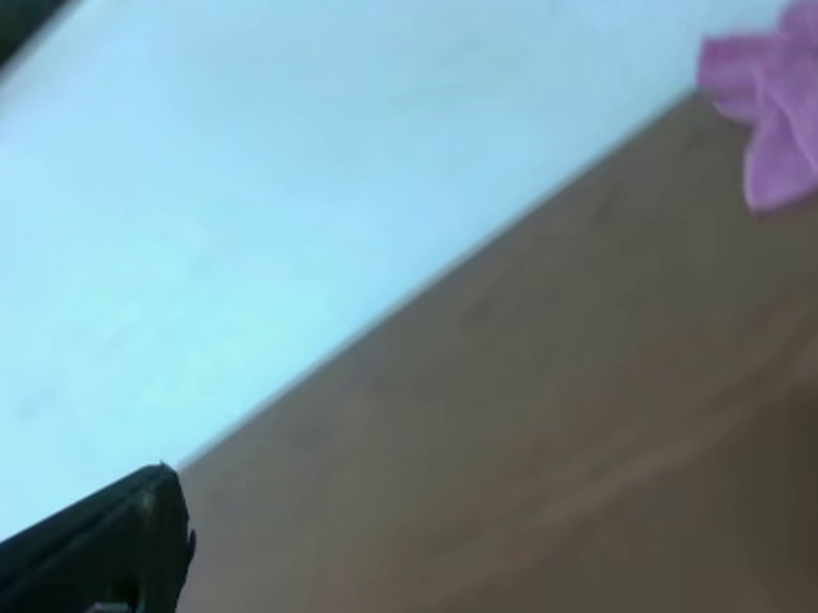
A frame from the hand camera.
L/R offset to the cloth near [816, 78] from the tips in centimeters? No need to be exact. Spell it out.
Nineteen centimetres to the right

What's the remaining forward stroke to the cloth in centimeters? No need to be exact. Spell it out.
Thirty-eight centimetres

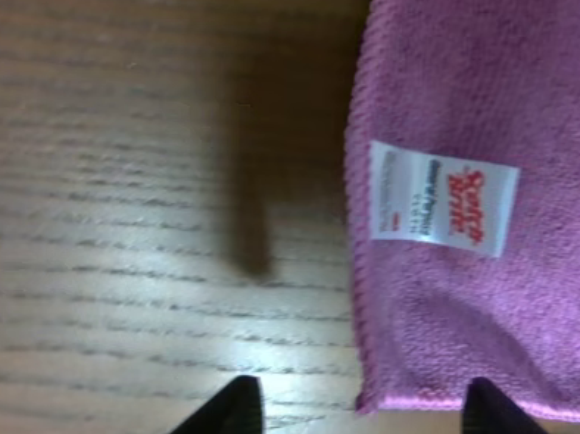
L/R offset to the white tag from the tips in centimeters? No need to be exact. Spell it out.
Two centimetres to the right

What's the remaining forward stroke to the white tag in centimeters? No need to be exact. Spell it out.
Three centimetres

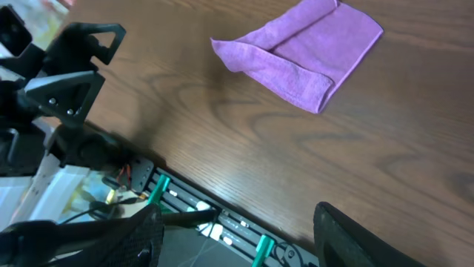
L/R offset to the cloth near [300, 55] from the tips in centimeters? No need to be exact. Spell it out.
Thirteen centimetres to the right

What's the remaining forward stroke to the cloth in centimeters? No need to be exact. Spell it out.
Forty-two centimetres

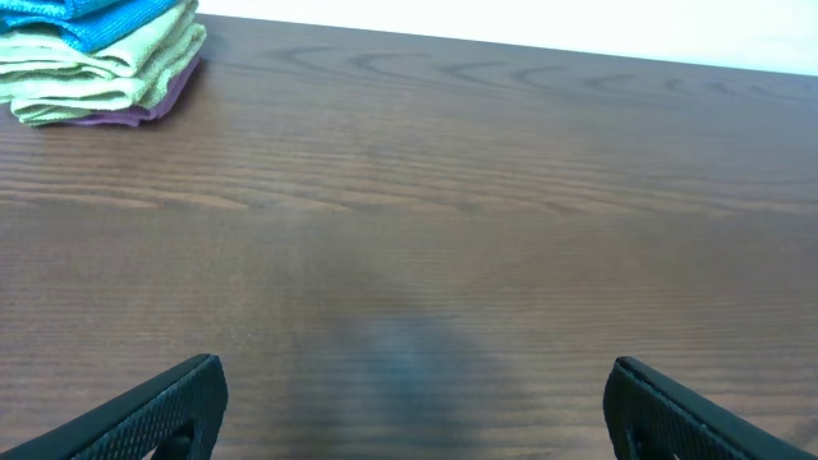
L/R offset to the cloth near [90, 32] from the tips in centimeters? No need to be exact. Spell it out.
Twenty-two centimetres to the left

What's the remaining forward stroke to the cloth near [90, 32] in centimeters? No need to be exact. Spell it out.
Twenty-four centimetres

